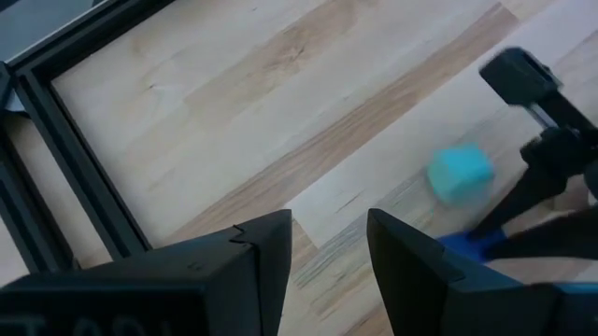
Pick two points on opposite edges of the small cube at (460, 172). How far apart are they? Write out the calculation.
True size ~ 4.1 cm
Opposite edges: (452, 147), (469, 198)
Apparent size = sqrt((469 - 452)**2 + (198 - 147)**2) = 54 px
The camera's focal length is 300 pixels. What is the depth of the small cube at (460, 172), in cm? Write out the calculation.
Distance from the camera = focal length * true size / apparent size = 300 * 4.1 / 54 = 22.8 cm
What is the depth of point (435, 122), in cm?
25.1
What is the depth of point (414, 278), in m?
0.07
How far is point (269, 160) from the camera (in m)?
0.25
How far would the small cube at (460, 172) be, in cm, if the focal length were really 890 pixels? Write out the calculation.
Distance from the camera = focal length * true size / apparent size = 890 * 4.1 / 54 = 67.6 cm
